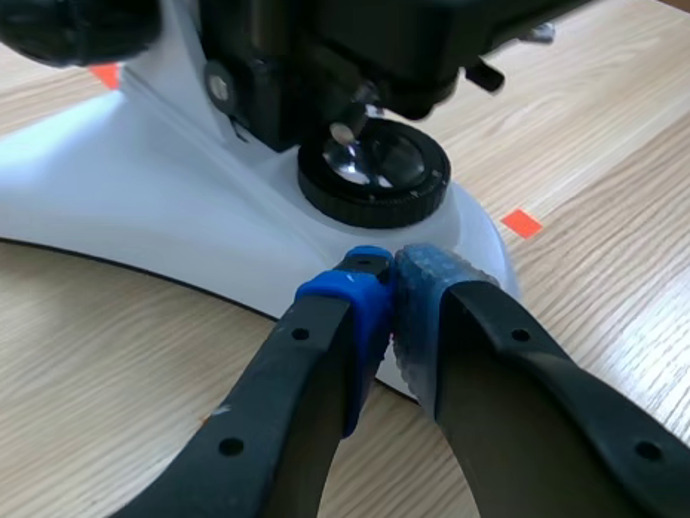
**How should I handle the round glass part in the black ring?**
Avoid touching the glass, and hold it only by the black ring around it.

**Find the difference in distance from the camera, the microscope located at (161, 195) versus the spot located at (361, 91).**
Estimated 121mm.

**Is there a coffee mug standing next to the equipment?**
No, there's no coffee mug in view.

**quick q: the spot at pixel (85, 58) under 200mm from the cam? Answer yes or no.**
No

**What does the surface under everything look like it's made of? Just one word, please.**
Wood

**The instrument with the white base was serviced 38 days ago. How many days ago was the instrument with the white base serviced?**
It was serviced 38 days ago.

